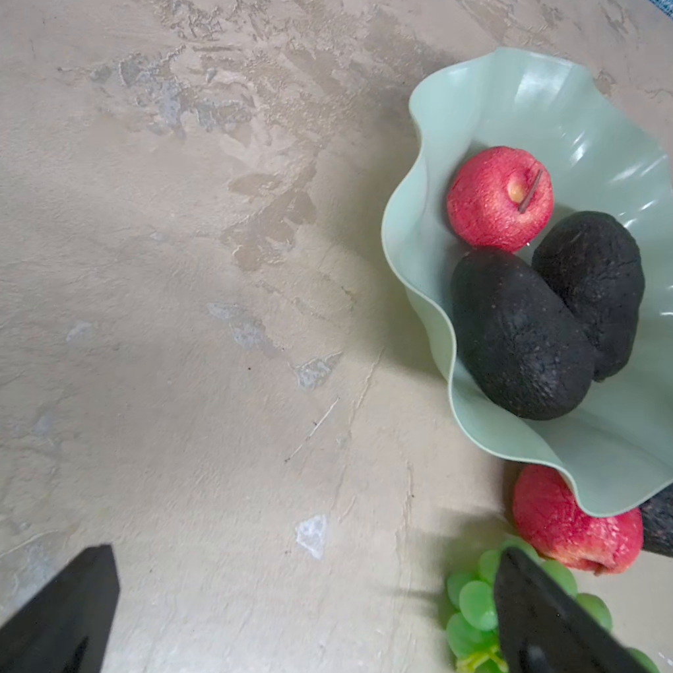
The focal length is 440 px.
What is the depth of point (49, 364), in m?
0.18
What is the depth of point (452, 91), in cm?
22.1
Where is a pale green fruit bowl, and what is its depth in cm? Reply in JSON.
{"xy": [522, 99], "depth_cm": 25.6}
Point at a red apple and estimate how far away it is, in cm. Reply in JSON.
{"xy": [491, 187], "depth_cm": 23.7}
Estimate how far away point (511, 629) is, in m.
0.09
